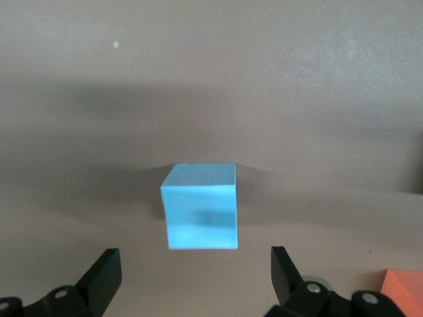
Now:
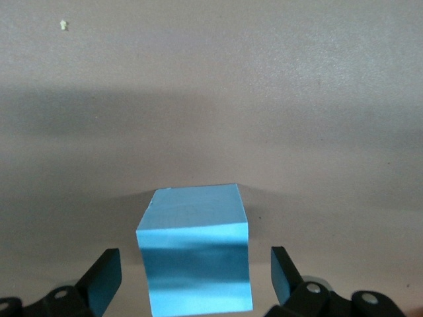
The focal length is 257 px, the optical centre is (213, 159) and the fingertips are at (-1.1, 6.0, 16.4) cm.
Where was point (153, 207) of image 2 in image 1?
[173, 174]
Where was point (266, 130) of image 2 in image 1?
[257, 123]
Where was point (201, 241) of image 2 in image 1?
[203, 196]
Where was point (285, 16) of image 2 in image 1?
[273, 40]
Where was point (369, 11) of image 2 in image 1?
[337, 36]
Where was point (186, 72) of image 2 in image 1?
[200, 79]
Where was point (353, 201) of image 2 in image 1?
[325, 180]
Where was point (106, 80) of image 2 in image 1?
[143, 83]
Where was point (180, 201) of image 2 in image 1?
[192, 171]
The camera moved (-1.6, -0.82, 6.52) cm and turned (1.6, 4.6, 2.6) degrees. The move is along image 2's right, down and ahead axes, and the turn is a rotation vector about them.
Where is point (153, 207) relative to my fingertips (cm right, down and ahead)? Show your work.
In image 1: (173, 174)
Lens distortion: small
With the camera's turn undone = (173, 174) rotated by (-1.6, -4.6, -2.6) degrees = (152, 184)
Parallax in y = 184 - 207 = -23 px
Pixels from centre = 184 - 159 = 25 px
Depth = (focal length * move down - pixels from centre * move ahead) / parallax = (257 * (-0.82) - 25 * 6.52) / (-23) = (-210.74 - 163) / (-23) = -373.74 / (-23) = 16.2 cm
Right of the camera = (x - centre x) * depth / focal length = (153 - 213) * 16.2 / 257 = -3.8 cm
Down from the camera = (y - centre y) * depth / focal length = (207 - 159) * 16.2 / 257 = 3.0 cm
Offset = (right, down, depth) - fingertips = (-3.8, 3.0, 16.2) - (-1.1, 6.0, 16.4) = (-2.7, -3.0, -0.2) cm
Would closing now pinch that exact spot? no
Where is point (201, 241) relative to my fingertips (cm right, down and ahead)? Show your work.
In image 1: (203, 196)
Lens distortion: small
With the camera's turn undone = (203, 196) rotated by (-1.6, -4.6, -2.6) degrees = (184, 205)
Parallax in y = 205 - 241 = -36 px
Pixels from centre = 205 - 159 = 46 px
Depth = (focal length * move down - pixels from centre * move ahead) / parallax = (257 * (-0.82) - 46 * 6.52) / (-36) = (-210.74 - 299.92) / (-36) = -510.66 / (-36) = 14.2 cm
Right of the camera = (x - centre x) * depth / focal length = (201 - 213) * 14.2 / 257 = -0.7 cm
Down from the camera = (y - centre y) * depth / focal length = (241 - 159) * 14.2 / 257 = 4.5 cm
Offset = (right, down, depth) - fingertips = (-0.7, 4.5, 14.2) - (-1.1, 6.0, 16.4) = (0.4, -1.5, -2.2) cm
Would closing now pinch that exact spot? maybe
